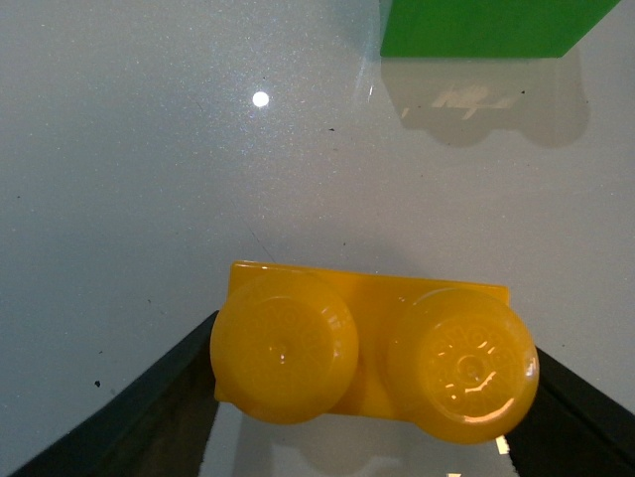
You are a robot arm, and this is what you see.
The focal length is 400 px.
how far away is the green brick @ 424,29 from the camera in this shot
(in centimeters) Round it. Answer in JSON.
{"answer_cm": 12}

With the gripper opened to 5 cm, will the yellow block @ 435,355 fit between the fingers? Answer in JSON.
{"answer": true}

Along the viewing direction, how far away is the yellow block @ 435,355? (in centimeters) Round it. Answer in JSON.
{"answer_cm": 7}

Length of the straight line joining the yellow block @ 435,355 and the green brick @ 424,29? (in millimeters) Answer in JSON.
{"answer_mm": 101}

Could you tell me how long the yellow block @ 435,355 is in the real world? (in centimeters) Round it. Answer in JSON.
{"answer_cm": 6}

